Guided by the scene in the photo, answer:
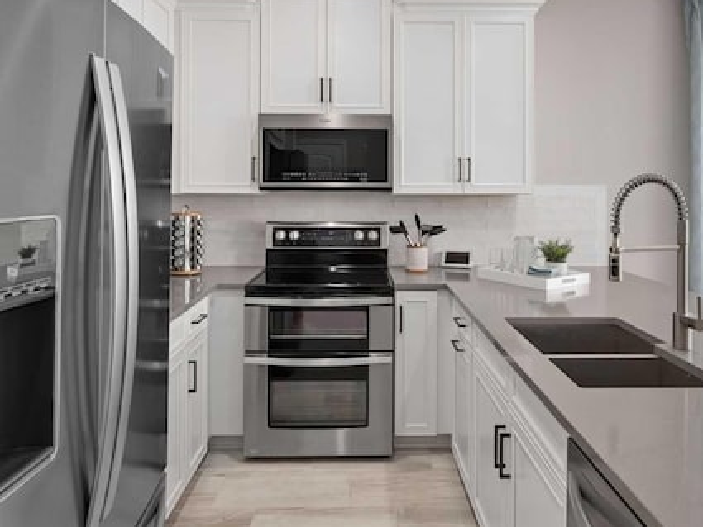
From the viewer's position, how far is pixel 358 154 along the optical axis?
4.59 meters

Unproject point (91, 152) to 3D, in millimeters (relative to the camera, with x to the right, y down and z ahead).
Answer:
(-356, -152, 1185)

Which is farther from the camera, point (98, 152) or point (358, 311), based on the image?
point (358, 311)

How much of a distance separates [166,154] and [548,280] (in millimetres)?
2255

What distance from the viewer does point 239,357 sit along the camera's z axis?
4.21 metres

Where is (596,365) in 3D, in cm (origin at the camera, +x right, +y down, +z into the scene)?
(66, 28, 228)

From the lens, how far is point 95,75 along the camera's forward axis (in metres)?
1.20

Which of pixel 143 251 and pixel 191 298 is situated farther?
pixel 191 298

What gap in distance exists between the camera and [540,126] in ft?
16.7

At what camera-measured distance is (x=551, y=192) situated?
5.09m

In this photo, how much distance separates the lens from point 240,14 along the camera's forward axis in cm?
458

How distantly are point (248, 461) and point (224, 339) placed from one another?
0.61 m

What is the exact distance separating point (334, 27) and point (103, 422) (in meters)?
3.66

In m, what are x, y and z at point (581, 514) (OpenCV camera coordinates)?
(0.40, 0.44, 1.46)

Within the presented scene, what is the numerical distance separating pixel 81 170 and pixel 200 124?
3.55m

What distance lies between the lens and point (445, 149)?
4.63 metres

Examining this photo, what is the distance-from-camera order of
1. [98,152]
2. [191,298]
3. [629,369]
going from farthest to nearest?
[191,298] > [629,369] > [98,152]

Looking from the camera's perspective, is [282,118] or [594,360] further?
[282,118]

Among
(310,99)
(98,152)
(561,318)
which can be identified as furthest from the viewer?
(310,99)

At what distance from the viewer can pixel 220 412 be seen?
4.23 meters

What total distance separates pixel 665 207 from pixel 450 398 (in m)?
1.98

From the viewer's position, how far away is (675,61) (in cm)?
511

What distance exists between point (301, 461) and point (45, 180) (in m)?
3.26
